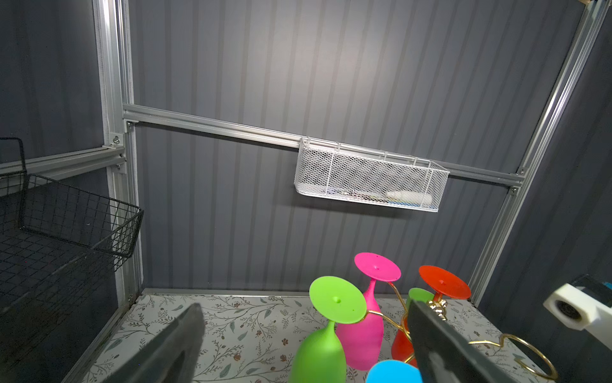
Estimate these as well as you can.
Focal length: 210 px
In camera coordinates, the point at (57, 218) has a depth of 15 inches.
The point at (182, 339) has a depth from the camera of 3 inches.
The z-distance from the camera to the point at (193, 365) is 3 inches.
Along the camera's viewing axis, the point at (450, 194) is 28 inches out.
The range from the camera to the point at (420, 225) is 29 inches.
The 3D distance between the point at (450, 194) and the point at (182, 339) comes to 33 inches.
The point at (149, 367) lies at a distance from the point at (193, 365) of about 1 inch.
